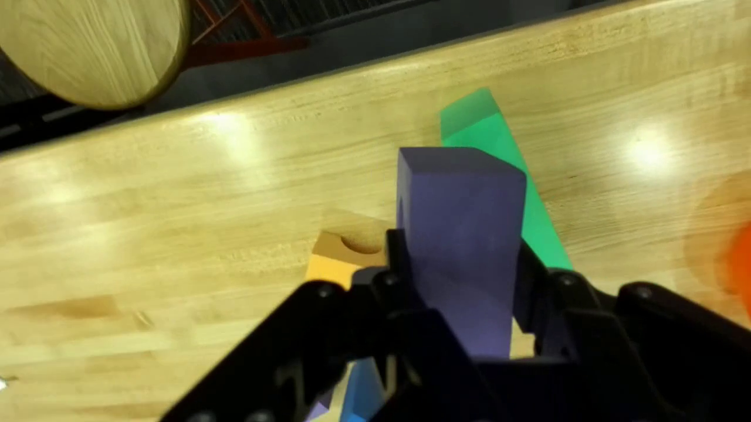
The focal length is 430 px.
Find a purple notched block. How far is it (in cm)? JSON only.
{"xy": [460, 188], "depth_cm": 13.8}
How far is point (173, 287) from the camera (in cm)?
42.8
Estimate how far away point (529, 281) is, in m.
0.137
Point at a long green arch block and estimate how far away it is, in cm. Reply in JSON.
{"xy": [473, 123], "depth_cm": 24.3}
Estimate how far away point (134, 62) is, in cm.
65.6
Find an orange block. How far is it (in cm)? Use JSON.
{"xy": [335, 262], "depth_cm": 34.4}
